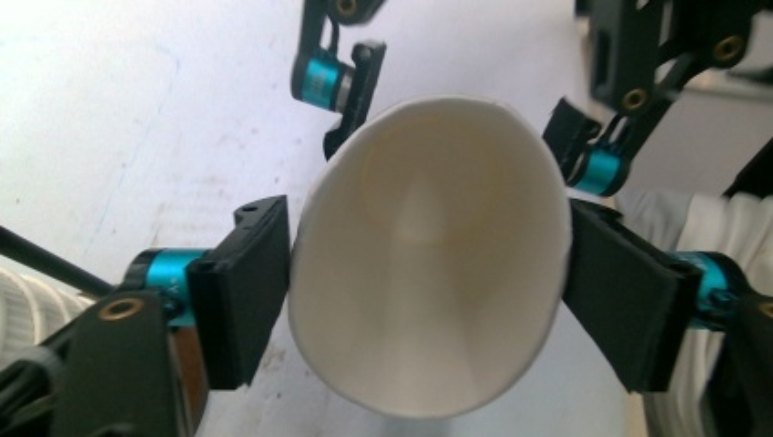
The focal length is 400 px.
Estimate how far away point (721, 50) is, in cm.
10.5
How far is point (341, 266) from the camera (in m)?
0.106
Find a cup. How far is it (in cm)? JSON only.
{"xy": [431, 250], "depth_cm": 12.4}
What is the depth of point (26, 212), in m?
0.248
